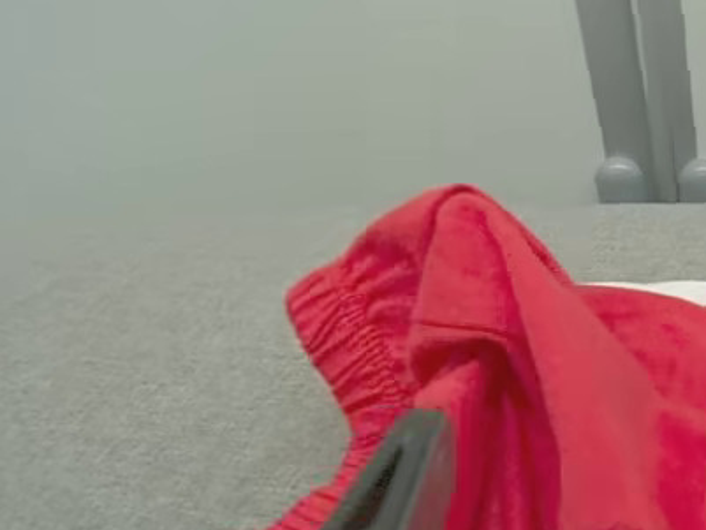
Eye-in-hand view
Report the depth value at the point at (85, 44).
about 34.2 in

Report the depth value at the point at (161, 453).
about 11.9 in

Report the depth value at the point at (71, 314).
about 16.4 in

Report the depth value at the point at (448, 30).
about 26.8 in

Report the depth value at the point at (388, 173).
about 31.0 in

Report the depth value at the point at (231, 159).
about 34.2 in

